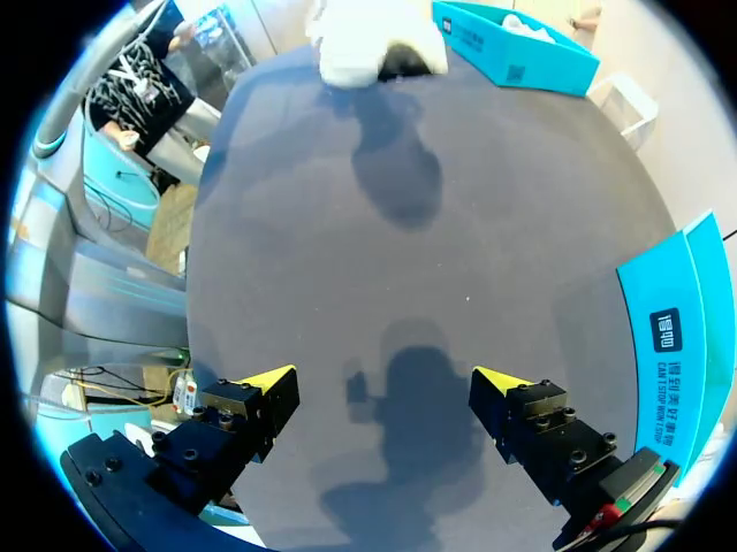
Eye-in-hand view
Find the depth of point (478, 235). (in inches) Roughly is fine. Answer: ~10 inches
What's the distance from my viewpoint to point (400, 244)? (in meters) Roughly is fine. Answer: ~0.27 meters
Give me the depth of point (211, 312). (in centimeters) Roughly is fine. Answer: ~29 centimeters
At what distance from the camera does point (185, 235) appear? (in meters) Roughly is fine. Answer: ~1.32 meters
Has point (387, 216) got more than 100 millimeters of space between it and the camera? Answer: Yes
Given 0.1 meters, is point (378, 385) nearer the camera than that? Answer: No
